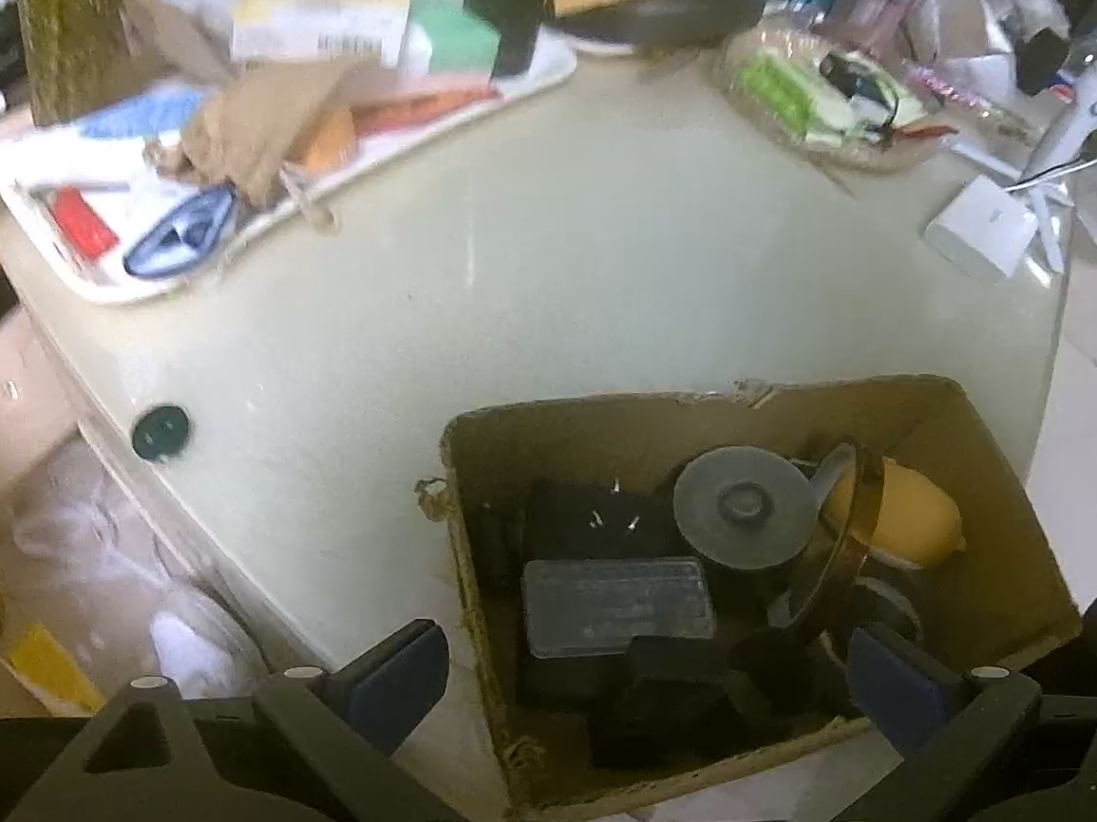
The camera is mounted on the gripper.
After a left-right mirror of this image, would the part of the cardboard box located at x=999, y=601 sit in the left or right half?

left

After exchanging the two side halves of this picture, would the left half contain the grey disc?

yes

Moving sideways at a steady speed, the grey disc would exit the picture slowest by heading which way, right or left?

left

